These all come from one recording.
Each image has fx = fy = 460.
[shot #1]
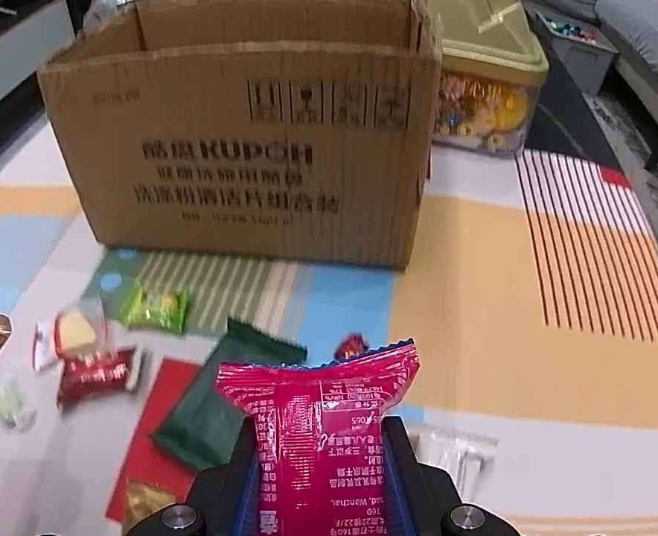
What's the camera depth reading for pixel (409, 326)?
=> approx. 28.3 centimeters
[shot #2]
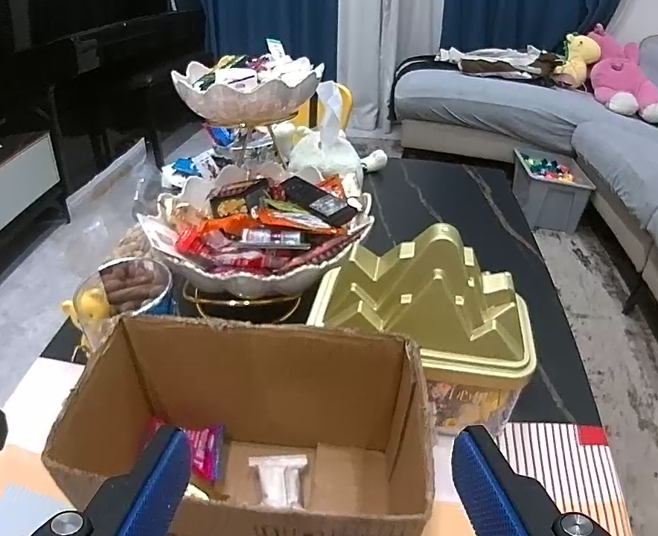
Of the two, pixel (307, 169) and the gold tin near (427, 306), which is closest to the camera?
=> the gold tin near (427, 306)
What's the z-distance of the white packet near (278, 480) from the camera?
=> approx. 35.5 centimeters
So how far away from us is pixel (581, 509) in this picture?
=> approx. 34.7 centimeters
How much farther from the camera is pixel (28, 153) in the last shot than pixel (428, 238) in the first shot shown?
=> 101.2 centimeters
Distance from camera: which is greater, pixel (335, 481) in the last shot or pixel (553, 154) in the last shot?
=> pixel (553, 154) in the last shot
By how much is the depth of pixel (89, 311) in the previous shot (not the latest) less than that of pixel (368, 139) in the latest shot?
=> 212.2 centimeters
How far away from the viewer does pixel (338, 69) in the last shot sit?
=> approx. 239.3 centimeters
